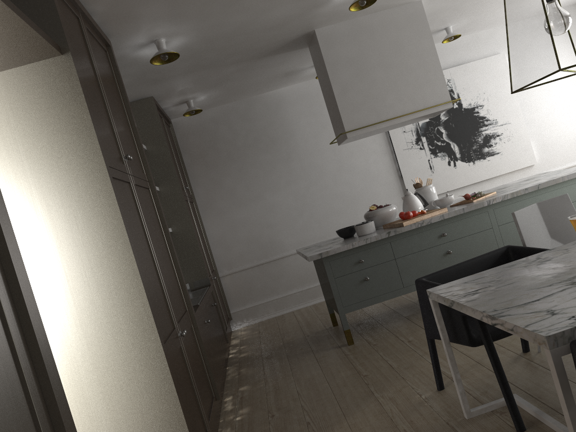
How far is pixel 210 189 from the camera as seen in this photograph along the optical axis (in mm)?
5420

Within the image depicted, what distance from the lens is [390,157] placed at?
5.58 m

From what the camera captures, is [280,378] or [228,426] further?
[280,378]

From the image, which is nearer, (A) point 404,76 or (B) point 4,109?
(B) point 4,109

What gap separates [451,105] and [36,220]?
321 centimetres

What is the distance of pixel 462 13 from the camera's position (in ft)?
15.5

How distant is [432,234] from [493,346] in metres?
1.79

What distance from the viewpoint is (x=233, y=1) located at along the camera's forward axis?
9.79 feet

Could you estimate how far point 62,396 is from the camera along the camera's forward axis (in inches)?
40.6

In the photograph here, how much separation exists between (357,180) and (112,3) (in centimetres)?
348

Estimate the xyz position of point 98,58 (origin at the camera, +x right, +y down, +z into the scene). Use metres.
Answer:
(-1.00, -0.83, 2.64)

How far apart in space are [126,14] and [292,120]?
291cm

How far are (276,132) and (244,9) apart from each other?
2.37m

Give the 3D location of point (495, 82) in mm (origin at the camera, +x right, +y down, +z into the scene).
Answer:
(2352, -1505, 5644)

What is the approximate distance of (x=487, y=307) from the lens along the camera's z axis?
66.1 inches

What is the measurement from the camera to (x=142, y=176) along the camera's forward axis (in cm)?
279

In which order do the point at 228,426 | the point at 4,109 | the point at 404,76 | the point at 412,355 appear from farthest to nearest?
1. the point at 404,76
2. the point at 412,355
3. the point at 228,426
4. the point at 4,109

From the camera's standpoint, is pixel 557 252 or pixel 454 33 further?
pixel 454 33

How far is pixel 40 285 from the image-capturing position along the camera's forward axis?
1.95 m

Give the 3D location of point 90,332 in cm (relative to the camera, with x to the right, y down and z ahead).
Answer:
(-78, 46, 197)

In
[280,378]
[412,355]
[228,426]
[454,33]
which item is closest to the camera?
[228,426]

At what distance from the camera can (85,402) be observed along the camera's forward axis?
1.96 meters

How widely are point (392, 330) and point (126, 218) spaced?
7.49ft
